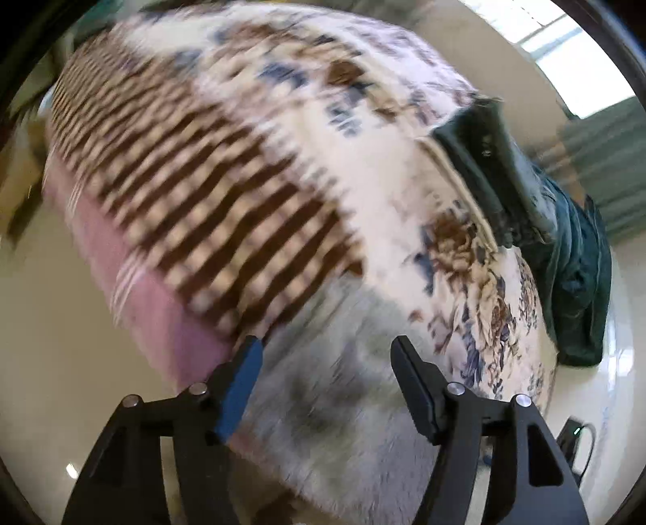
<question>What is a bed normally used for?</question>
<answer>Sleeping</answer>
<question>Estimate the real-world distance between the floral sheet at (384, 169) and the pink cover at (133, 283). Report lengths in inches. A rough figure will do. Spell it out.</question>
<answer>fifteen inches</answer>
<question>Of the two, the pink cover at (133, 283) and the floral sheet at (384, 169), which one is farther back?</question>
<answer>the floral sheet</answer>
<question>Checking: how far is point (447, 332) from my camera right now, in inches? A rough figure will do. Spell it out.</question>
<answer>fourteen inches</answer>
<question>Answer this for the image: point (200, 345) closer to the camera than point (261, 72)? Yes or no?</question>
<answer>yes</answer>
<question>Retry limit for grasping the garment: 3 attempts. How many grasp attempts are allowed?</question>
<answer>Up to 3 grasp attempts are allowed.</answer>
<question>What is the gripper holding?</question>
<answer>Nothing clearly visible</answer>
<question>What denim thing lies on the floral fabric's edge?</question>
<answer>Jeans</answer>
